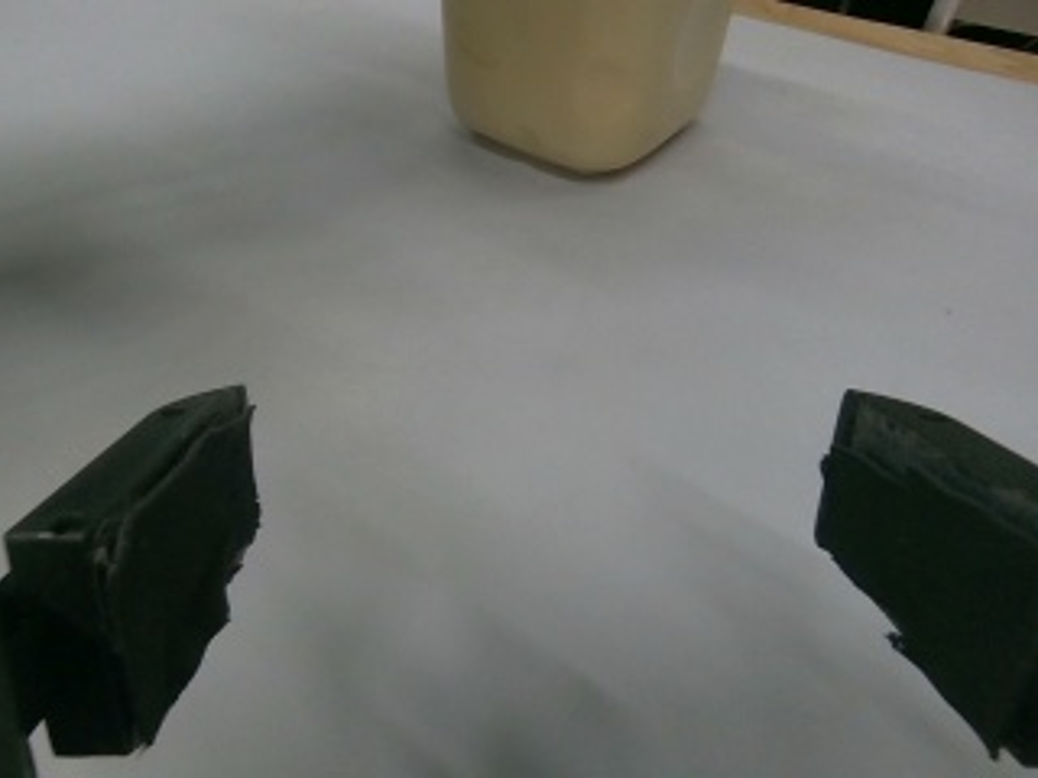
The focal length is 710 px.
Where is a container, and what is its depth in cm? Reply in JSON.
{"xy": [579, 72], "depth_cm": 22.1}
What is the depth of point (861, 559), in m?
0.084
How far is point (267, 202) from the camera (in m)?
0.247
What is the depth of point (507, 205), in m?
0.242
